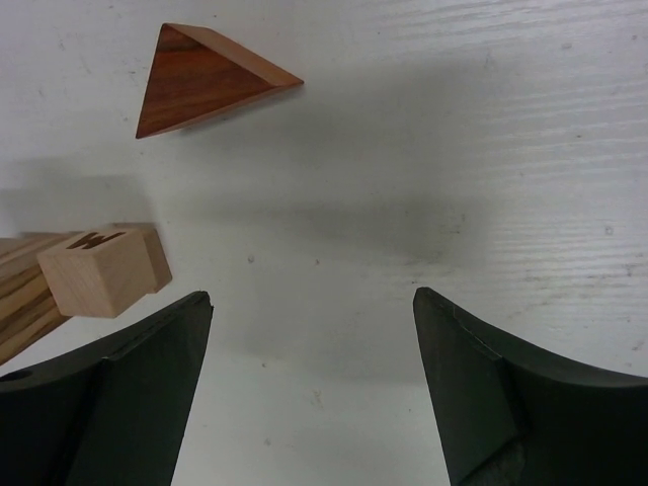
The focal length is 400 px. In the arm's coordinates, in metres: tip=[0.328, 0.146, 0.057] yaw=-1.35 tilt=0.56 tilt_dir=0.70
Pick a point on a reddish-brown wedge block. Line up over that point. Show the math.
Reddish-brown wedge block: at (204, 76)
Going straight down, the gripper lands at: (333, 264)
Gap right in the image: about -0.033 m
Gap up in the image: about 0.076 m
Image right, in the arm's axes = (cos(yaw), sin(yaw)) = (cos(-1.35), sin(-1.35)) = (0.219, -0.976)
Image up, in the arm's axes = (-sin(yaw), cos(yaw)) = (0.976, 0.219)
Move = gap right * image right + gap up * image up = -0.033 * (0.219, -0.976) + 0.076 * (0.976, 0.219) = (0.067, 0.049) m
Goal = tip + move = (0.328, 0.146) + (0.067, 0.049) = (0.395, 0.195) m
Length of the move = sqrt(0.067^2 + 0.049^2) = 0.083 m
Lined up already (within 0.02 m)? 0.083 >= 0.02, so no
